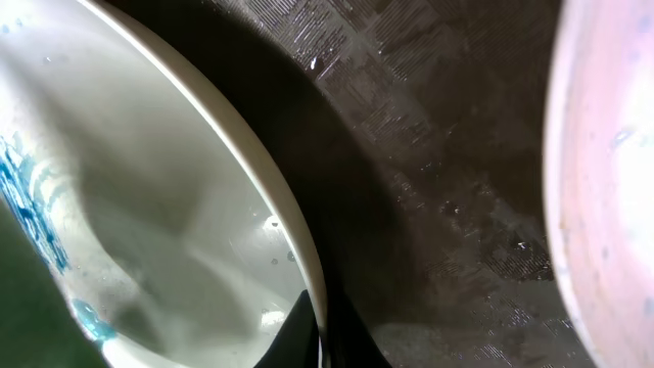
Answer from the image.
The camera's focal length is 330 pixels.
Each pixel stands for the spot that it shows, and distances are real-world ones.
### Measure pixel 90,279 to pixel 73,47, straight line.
About 9.5 centimeters

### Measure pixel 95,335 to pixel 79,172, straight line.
About 8.9 centimeters

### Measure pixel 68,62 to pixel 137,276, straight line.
About 7.6 centimeters

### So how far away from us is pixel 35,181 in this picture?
About 11.9 centimeters

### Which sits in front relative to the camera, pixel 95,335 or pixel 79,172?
Pixel 79,172

